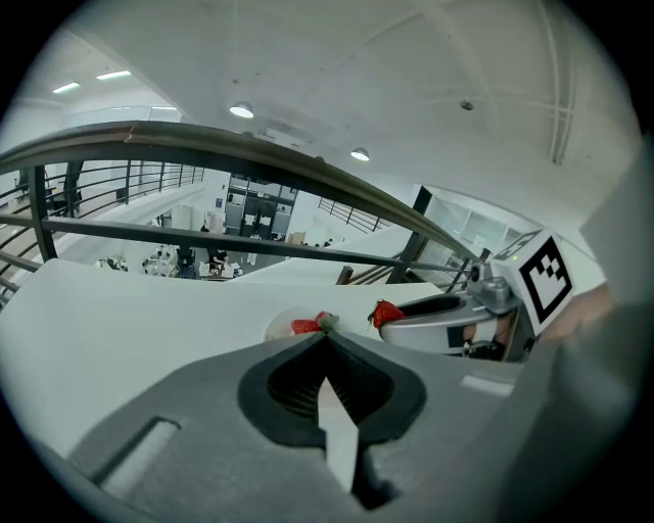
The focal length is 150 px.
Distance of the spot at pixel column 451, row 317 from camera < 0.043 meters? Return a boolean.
false
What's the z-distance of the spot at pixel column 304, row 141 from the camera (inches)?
211.1 inches
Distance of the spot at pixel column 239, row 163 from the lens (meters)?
0.247 meters
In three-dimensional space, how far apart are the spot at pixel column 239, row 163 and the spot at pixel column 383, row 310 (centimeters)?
33.9 centimeters
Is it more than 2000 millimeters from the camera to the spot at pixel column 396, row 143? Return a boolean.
true
